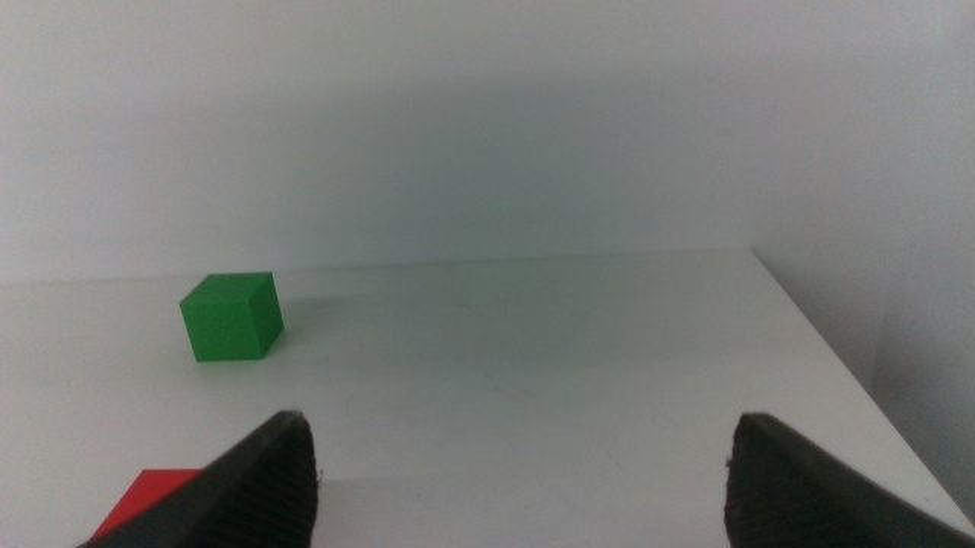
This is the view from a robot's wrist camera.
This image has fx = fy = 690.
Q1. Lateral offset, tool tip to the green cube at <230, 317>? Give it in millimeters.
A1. 195 mm left

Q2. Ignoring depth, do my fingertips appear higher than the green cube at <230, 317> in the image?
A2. no

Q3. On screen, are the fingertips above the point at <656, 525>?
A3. yes

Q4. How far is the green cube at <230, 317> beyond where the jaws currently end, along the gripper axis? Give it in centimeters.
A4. 36.3 cm

